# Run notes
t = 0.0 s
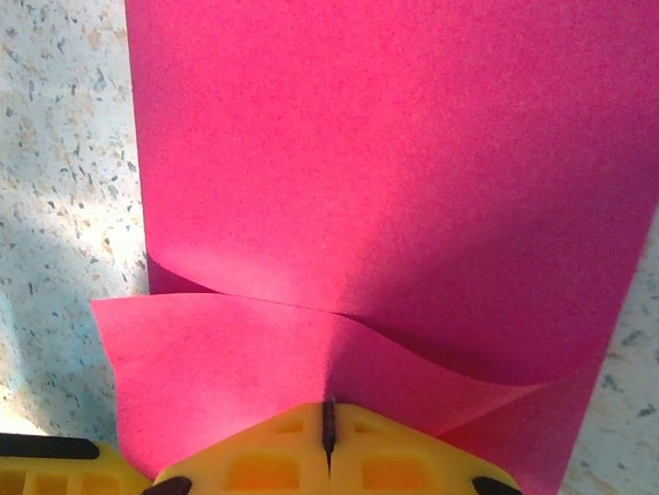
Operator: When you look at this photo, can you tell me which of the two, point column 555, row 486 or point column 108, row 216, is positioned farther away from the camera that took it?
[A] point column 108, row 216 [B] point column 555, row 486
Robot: [A] point column 108, row 216
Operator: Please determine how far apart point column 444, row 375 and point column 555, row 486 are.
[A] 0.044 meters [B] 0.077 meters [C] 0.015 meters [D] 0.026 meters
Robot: [D] 0.026 meters
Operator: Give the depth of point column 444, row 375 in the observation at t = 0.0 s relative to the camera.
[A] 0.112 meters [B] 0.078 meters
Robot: [B] 0.078 meters
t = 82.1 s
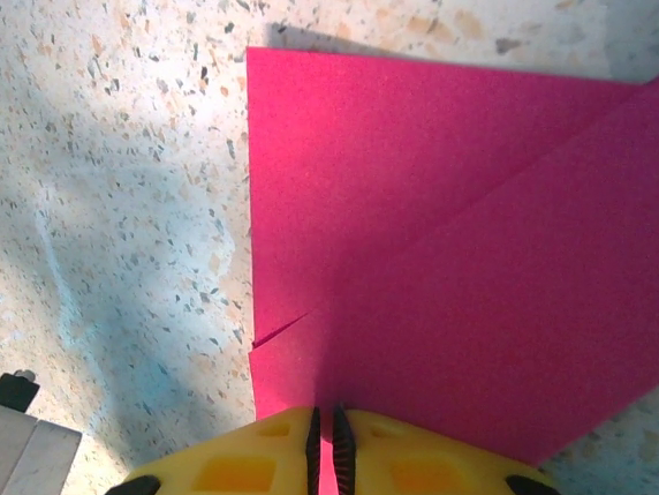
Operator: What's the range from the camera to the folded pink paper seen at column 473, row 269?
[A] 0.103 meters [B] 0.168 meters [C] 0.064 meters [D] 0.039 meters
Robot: [C] 0.064 meters
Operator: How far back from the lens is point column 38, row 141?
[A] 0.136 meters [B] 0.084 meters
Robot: [A] 0.136 meters
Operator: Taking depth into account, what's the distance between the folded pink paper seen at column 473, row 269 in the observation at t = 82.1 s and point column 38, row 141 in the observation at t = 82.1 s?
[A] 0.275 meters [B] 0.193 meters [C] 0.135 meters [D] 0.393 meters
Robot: [C] 0.135 meters
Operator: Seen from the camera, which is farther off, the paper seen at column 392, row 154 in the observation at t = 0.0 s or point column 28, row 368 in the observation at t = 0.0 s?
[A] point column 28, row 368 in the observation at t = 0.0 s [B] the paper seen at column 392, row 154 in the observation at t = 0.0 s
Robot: [A] point column 28, row 368 in the observation at t = 0.0 s
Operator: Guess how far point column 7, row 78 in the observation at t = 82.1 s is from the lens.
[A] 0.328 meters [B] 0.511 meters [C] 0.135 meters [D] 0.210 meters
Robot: [C] 0.135 meters
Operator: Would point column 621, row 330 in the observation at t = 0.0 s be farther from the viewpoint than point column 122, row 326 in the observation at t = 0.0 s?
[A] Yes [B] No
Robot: [B] No
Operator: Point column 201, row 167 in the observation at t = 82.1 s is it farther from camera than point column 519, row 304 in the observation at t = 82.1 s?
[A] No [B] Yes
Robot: [B] Yes
